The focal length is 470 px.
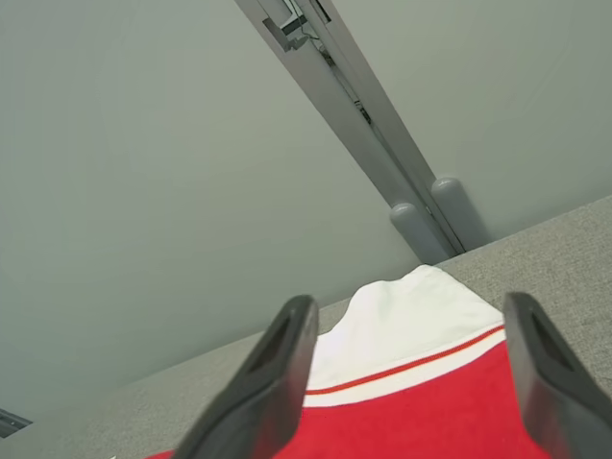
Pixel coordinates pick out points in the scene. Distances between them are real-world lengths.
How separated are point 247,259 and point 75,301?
278mm

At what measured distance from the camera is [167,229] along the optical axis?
0.65m

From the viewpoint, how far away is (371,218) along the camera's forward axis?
617 mm

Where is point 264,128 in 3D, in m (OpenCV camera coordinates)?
(-0.043, -0.111, 0.549)

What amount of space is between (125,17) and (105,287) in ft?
1.28

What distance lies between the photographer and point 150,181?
1.991ft

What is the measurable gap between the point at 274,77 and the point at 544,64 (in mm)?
277

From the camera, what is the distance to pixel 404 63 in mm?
486

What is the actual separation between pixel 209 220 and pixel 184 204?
0.04 metres

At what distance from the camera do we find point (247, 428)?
0.250 ft

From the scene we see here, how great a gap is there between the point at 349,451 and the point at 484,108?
0.40 m

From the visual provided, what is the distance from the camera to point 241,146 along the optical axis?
566 mm

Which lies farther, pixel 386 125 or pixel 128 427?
pixel 386 125

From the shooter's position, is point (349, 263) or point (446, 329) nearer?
point (446, 329)

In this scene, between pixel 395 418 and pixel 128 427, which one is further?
pixel 128 427

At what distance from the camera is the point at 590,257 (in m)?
0.24

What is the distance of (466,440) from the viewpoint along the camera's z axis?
0.683 feet

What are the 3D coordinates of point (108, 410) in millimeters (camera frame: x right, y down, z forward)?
(-182, 169, 464)

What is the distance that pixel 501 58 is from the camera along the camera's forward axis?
0.47m

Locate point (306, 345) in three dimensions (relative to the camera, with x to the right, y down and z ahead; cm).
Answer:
(0.0, 2.4, 9.9)

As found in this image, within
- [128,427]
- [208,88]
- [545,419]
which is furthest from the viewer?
[208,88]

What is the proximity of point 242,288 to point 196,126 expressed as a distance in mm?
257

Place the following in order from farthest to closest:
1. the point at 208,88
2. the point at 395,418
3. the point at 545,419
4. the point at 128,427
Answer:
the point at 208,88, the point at 128,427, the point at 395,418, the point at 545,419
